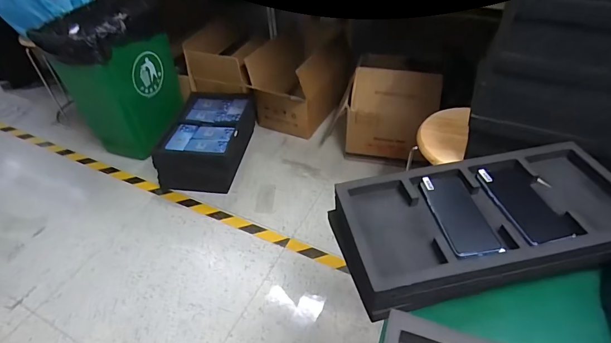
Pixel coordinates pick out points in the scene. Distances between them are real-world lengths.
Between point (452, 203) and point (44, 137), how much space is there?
1.866 meters

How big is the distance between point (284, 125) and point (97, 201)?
85.5cm

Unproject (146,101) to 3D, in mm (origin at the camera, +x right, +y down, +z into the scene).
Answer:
(-646, -287, 1488)

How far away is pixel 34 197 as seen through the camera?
4.831 ft

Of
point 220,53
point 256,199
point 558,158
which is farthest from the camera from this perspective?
point 220,53

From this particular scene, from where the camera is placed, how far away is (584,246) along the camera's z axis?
0.562 meters

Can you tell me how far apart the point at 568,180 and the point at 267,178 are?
42.80 inches

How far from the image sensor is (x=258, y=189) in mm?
1489

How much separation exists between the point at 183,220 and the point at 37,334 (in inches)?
20.90

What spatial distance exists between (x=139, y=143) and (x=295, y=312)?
1.013 meters

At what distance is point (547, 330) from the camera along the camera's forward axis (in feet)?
1.843

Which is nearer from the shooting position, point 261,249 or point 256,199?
point 261,249

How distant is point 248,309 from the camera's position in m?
1.111

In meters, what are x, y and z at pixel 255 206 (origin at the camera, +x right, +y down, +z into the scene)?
(-0.195, 0.137, 1.412)

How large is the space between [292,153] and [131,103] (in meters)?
0.700

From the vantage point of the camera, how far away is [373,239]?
1.949 feet

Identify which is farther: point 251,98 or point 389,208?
point 251,98

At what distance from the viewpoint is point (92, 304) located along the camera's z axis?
1122 mm

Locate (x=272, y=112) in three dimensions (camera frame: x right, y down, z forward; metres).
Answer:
(-0.156, -0.284, 1.745)

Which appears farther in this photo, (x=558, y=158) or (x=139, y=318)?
(x=139, y=318)

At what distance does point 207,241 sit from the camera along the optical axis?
4.238ft

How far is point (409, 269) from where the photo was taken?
0.547 m

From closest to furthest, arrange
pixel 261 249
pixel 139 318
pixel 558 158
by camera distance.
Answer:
pixel 558 158
pixel 139 318
pixel 261 249
